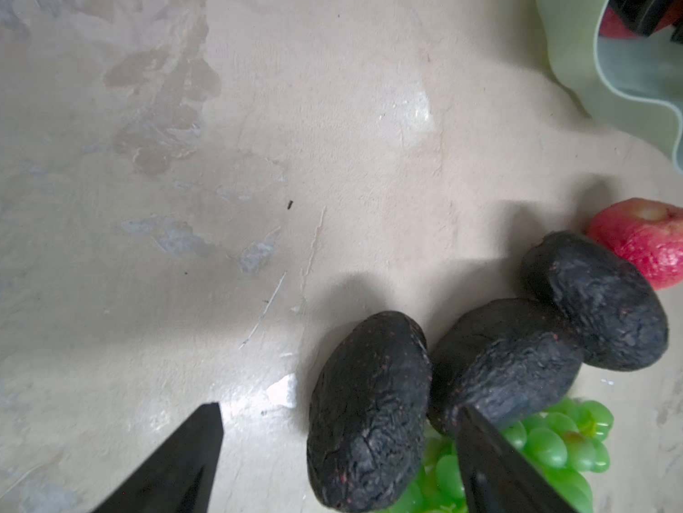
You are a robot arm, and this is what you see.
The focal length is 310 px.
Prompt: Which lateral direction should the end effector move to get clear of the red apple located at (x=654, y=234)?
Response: left

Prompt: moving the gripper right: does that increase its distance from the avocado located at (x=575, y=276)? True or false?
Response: false

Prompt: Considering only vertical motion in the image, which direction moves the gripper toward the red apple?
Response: up

